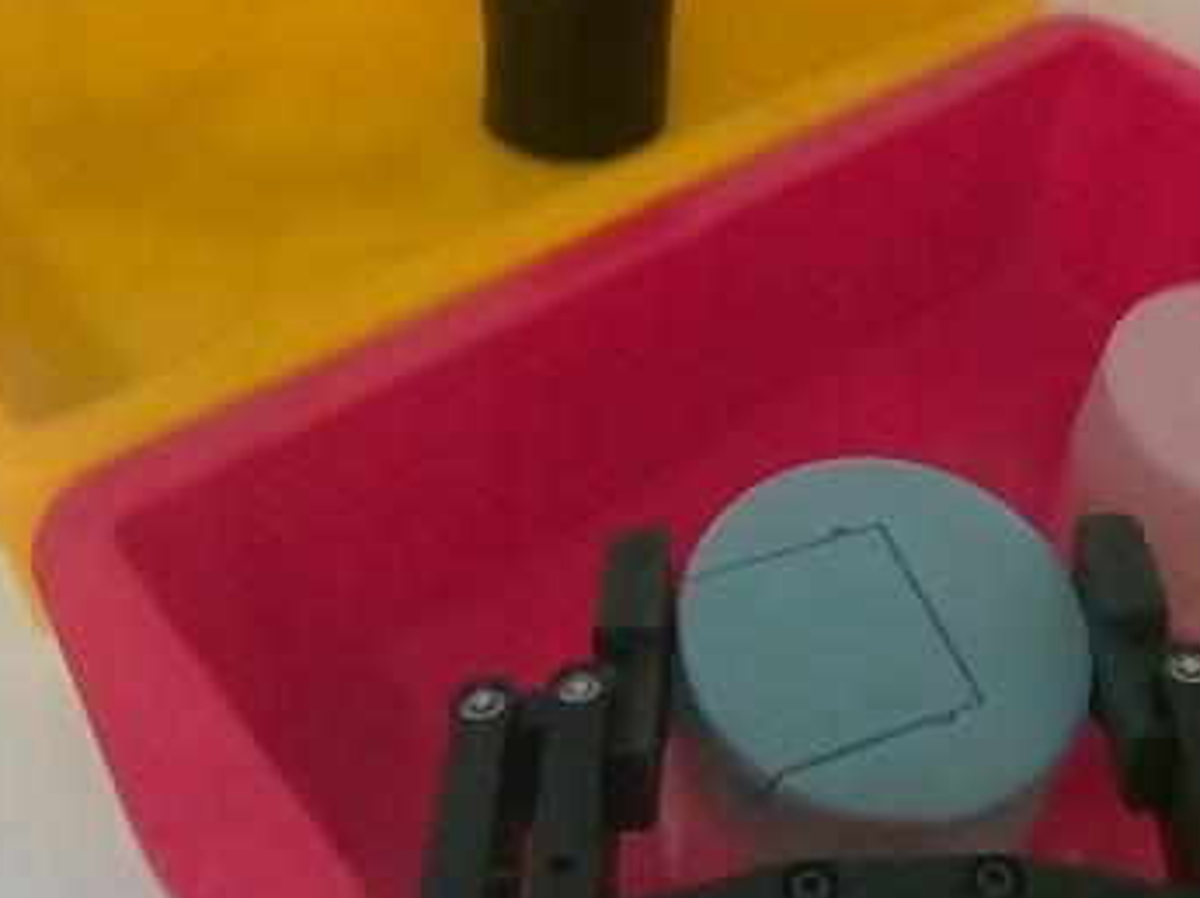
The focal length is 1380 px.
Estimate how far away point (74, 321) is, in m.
0.29
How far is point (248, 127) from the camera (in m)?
0.34
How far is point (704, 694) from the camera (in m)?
0.15
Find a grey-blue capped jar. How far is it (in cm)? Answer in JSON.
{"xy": [860, 652], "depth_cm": 15.6}
